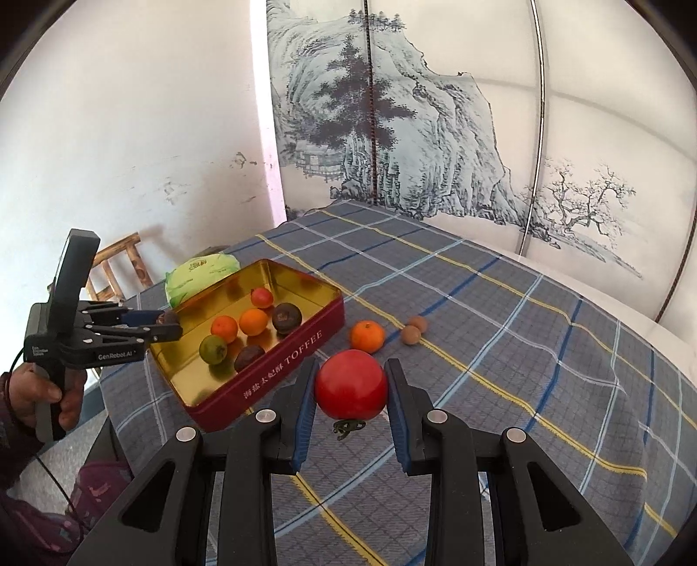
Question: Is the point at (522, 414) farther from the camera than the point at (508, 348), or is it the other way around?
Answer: point at (508, 348)

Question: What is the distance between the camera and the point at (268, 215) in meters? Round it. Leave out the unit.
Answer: 1.22

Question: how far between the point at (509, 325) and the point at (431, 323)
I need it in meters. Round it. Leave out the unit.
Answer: 0.12

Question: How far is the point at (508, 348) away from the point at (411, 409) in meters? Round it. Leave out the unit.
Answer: 0.30

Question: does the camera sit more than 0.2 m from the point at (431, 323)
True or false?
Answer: true

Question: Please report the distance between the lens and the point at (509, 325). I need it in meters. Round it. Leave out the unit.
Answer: 0.35

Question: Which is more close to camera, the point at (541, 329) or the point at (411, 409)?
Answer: point at (411, 409)

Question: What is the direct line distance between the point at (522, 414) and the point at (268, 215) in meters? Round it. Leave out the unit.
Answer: 1.26

